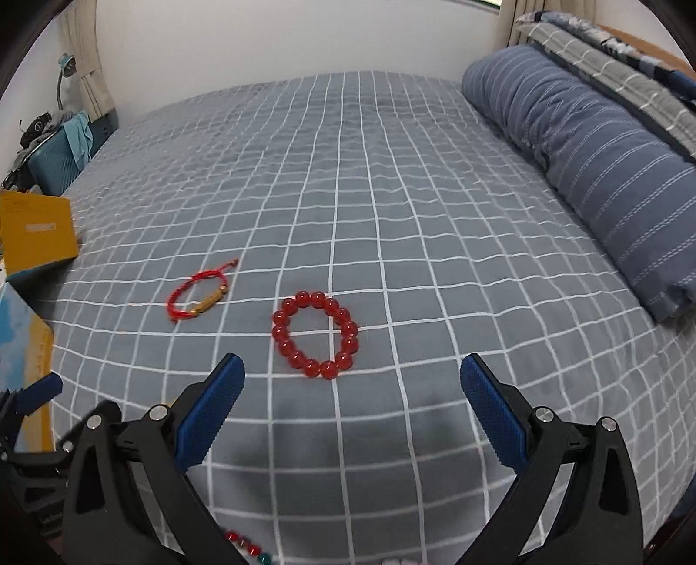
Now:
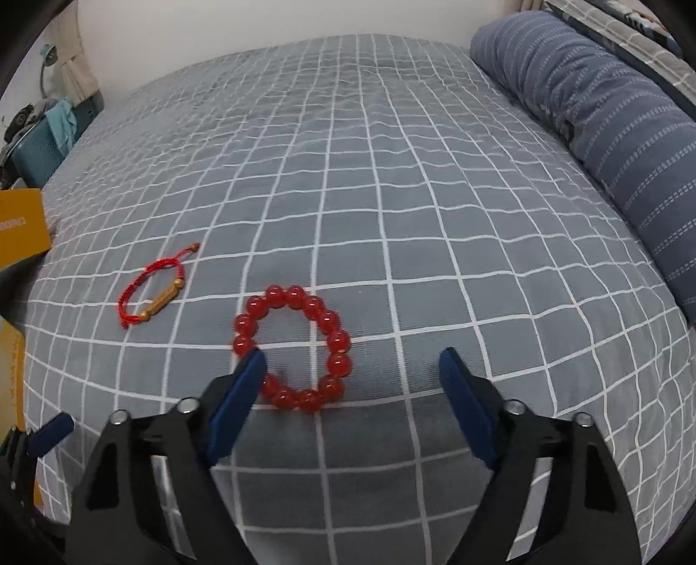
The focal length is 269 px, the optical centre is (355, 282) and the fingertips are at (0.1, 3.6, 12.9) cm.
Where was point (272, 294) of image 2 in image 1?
[301, 296]
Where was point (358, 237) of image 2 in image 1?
[362, 259]
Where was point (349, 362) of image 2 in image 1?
[357, 342]
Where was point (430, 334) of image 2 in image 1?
[414, 324]
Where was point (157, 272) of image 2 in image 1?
[201, 280]
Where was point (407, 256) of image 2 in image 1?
[399, 272]
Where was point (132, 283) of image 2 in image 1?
[179, 288]
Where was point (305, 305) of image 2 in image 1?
[325, 305]
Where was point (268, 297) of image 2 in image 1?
[297, 299]
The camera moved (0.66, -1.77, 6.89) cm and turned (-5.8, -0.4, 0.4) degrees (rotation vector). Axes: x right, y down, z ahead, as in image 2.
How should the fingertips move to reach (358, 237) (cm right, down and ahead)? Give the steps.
Match in image 1: (362, 259)
Lens distortion: small
With the camera's turn undone = (362, 259) rotated by (5.8, 0.4, -0.4) degrees = (364, 231)
Parallax in x = 364 - 358 = 6 px, too small to triangulate
Estimated depth ≈ 19.8 cm
Right of the camera = (x - centre x) * depth / focal length = (358 - 355) * 19.8 / 269 = 0.2 cm
Down from the camera = (y - centre y) * depth / focal length = (237 - 282) * 19.8 / 269 = -3.3 cm
Offset = (right, down, depth) - fingertips = (0.2, -3.3, 19.8) - (0.1, 3.6, 12.9) = (0.1, -6.9, 6.9) cm
Is that point where the fingertips would close? no
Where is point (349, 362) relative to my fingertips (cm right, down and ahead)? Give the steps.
Match in image 1: (357, 342)
Lens distortion: small
With the camera's turn undone = (357, 342) rotated by (5.8, 0.4, -0.4) degrees = (359, 314)
Parallax in y = 314 - 362 = -48 px
Pixels from centre = 314 - 282 = 32 px
Depth = (focal length * move down - pixels from centre * move ahead) / parallax = (269 * (-1.77) - 32 * 6.89) / (-48) = (-476.13 - 220.48) / (-48) = -696.61 / (-48) = 14.5 cm
Right of the camera = (x - centre x) * depth / focal length = (349 - 355) * 14.5 / 269 = -0.3 cm
Down from the camera = (y - centre y) * depth / focal length = (362 - 282) * 14.5 / 269 = 4.3 cm
Offset = (right, down, depth) - fingertips = (-0.3, 4.3, 14.5) - (0.1, 3.6, 12.9) = (-0.4, 0.7, 1.6) cm
Is that point where the fingertips would close? maybe
